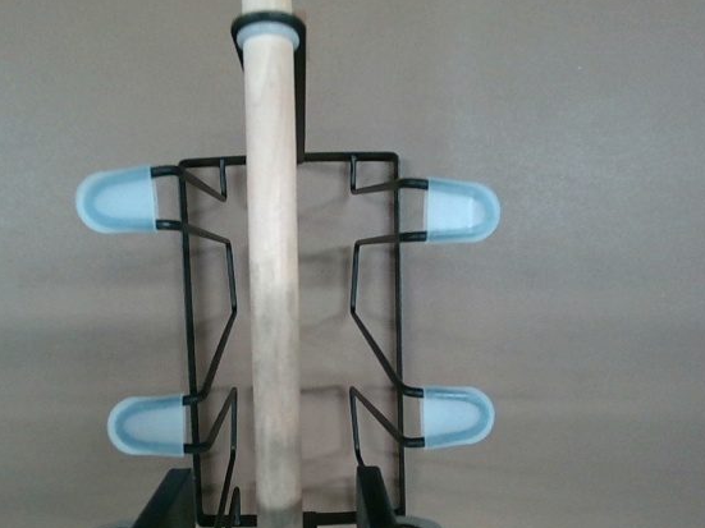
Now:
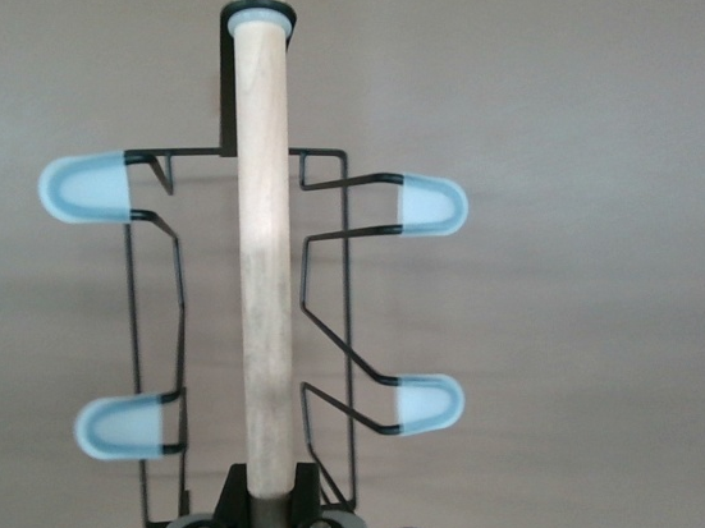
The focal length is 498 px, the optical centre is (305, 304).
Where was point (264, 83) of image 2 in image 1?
moved
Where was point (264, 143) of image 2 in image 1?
moved
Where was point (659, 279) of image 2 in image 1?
out of view
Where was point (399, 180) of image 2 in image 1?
moved
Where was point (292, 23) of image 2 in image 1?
moved
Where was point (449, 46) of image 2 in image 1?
out of view
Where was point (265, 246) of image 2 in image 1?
moved
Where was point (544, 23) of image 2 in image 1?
out of view
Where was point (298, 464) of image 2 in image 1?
on the gripper
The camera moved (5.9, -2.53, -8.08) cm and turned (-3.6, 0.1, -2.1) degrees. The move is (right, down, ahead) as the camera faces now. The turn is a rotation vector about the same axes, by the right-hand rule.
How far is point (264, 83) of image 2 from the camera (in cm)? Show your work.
Match in image 1: it moved, so can't triangulate
Depth ≈ 12.9 cm
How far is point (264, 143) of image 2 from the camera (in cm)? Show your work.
Match in image 1: it moved, so can't triangulate
Depth ≈ 13.1 cm
